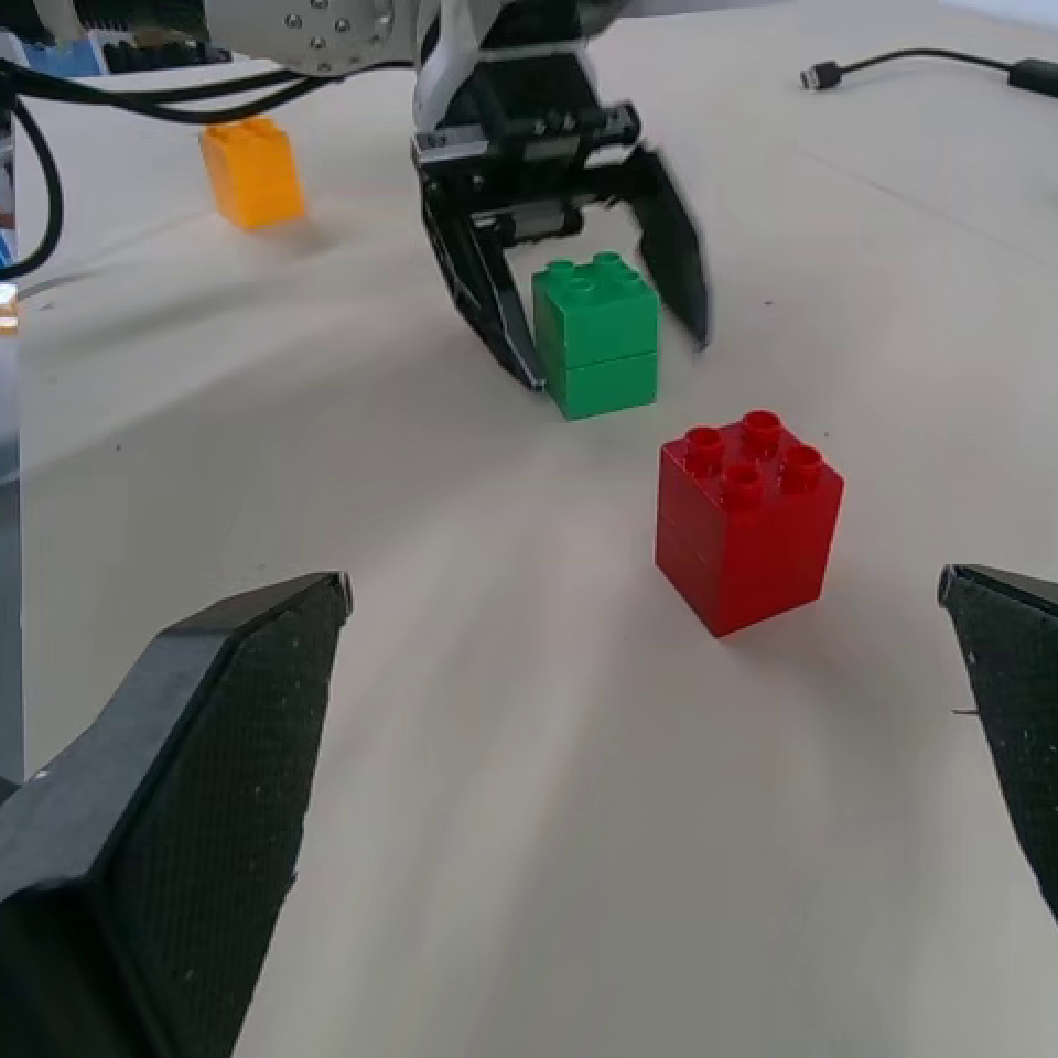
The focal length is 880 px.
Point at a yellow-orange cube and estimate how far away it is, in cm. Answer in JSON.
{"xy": [254, 175], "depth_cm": 38.4}
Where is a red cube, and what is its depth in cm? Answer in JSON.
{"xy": [748, 523], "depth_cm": 19.0}
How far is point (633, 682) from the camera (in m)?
0.198
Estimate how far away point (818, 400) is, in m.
0.286
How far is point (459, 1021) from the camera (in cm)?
14.2
